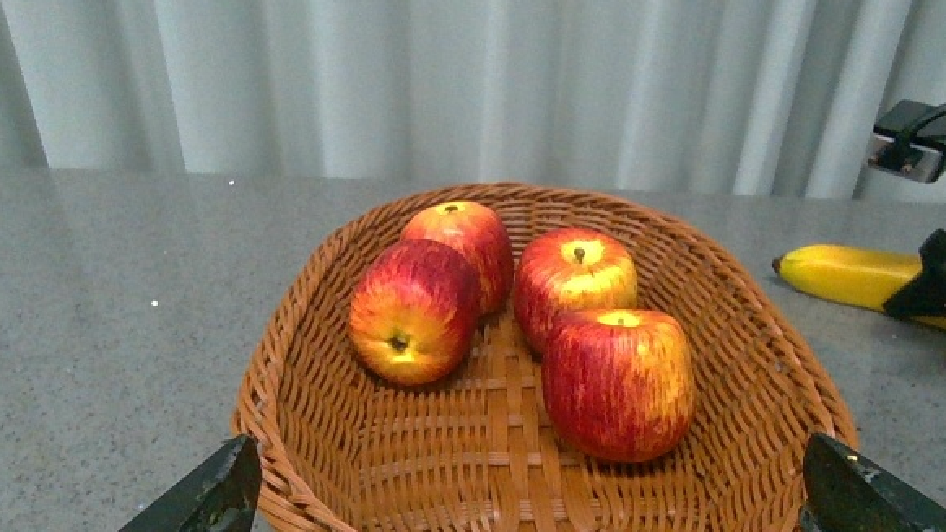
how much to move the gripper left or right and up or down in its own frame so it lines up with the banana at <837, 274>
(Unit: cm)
Shift 25.6 cm to the right and 13.6 cm down.
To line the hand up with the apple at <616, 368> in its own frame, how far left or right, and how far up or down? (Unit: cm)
The sideways and vertical offset from the gripper's axis to the apple at <616, 368> is 5.4 cm to the right and 8.2 cm down.
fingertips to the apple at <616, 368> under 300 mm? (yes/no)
Yes
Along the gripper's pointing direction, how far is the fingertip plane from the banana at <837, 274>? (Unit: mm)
That'd be 327 mm.
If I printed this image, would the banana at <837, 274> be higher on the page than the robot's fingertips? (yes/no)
Yes.
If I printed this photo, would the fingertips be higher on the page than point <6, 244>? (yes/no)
No.
